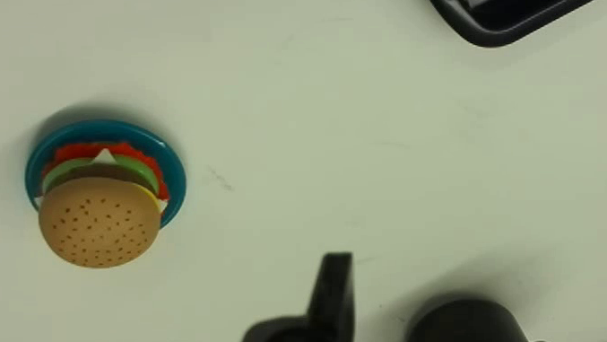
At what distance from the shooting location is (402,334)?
0.59 metres

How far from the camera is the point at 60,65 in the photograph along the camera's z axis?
1.442ft

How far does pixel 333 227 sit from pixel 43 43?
236 mm

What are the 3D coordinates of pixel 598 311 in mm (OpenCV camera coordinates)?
(290, 138, 611)

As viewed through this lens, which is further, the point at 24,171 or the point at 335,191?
the point at 335,191

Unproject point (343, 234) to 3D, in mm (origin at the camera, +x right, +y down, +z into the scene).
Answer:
(33, 51, 528)

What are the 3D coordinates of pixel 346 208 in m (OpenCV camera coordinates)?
(0.034, 0.030, 0.518)

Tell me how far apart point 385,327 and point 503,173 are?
17.5 cm

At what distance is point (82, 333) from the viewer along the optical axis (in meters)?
0.54

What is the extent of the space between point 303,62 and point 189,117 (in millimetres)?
86

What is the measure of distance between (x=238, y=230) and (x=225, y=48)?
143 millimetres

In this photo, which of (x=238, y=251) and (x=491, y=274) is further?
(x=491, y=274)

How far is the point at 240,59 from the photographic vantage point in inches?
17.75

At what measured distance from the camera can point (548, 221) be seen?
0.55 m

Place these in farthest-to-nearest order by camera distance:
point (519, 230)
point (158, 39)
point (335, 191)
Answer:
point (519, 230), point (335, 191), point (158, 39)

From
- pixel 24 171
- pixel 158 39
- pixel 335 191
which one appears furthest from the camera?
pixel 335 191

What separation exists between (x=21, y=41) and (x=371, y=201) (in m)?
0.26

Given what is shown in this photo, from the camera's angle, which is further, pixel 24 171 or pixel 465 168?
pixel 465 168

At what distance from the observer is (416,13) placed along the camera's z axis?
450mm

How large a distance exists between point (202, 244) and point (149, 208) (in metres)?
0.09

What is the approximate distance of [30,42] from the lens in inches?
16.94

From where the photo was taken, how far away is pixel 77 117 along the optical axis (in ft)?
1.50

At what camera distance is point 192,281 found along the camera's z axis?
531mm
